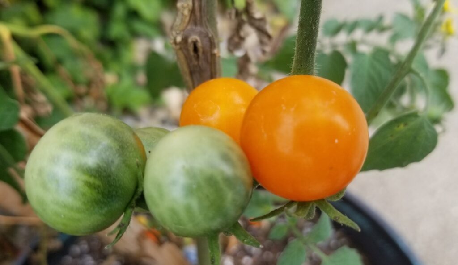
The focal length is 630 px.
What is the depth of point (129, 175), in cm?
15.1
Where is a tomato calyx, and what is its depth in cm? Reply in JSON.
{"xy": [311, 210], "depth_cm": 15.9}
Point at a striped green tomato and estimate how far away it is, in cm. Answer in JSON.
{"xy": [83, 172], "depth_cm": 14.4}
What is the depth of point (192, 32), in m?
0.192
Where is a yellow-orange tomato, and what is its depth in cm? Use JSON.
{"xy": [304, 137], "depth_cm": 14.2}
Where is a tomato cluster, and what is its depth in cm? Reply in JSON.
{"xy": [201, 157], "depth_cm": 14.1}
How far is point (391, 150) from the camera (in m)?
0.200
